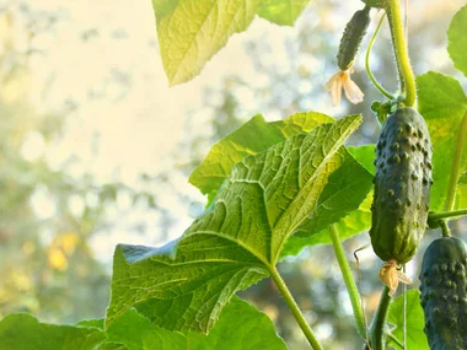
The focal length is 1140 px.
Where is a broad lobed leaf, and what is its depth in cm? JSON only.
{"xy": [237, 231], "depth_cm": 63.1}
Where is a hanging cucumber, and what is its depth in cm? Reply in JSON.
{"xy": [457, 326], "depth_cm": 62.1}
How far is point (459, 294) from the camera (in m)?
0.63
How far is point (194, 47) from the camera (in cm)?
73.9
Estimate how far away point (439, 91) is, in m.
0.75
